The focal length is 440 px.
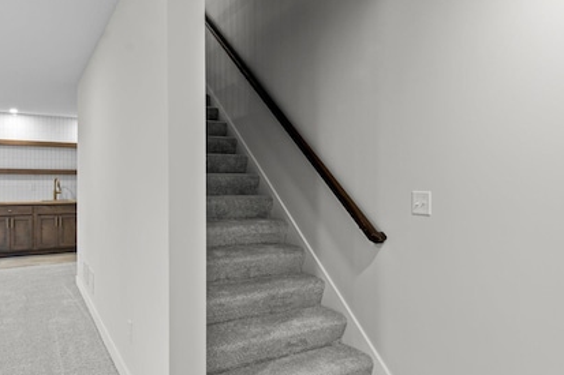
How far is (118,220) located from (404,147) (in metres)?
1.69

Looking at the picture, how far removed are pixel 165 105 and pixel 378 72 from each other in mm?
1155

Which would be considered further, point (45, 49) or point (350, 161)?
point (45, 49)

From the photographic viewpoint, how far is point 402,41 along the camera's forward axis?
2172mm

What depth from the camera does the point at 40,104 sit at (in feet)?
20.0

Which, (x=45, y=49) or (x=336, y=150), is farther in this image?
(x=45, y=49)

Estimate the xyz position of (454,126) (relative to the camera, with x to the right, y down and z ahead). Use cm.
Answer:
(76, -27, 192)

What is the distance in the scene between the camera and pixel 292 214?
3137 mm

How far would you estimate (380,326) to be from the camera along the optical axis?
93.1 inches

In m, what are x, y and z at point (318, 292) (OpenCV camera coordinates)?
(0.23, 0.65, 2.77)

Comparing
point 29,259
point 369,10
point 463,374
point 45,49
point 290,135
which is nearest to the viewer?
point 463,374

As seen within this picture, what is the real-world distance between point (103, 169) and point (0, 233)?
4601 mm

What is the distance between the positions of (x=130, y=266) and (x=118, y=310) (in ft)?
1.65

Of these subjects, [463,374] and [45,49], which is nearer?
[463,374]

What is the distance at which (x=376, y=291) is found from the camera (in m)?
2.39

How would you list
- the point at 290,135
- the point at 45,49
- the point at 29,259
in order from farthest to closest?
the point at 29,259
the point at 45,49
the point at 290,135

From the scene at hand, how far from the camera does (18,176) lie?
733 centimetres

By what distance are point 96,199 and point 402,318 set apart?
7.79ft

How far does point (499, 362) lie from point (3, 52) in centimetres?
413

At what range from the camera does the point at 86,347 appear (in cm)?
307

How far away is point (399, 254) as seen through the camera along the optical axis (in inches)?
87.9

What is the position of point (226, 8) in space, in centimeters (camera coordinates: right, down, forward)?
(-56, -181, 444)

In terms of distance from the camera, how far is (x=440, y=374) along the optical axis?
6.63 ft
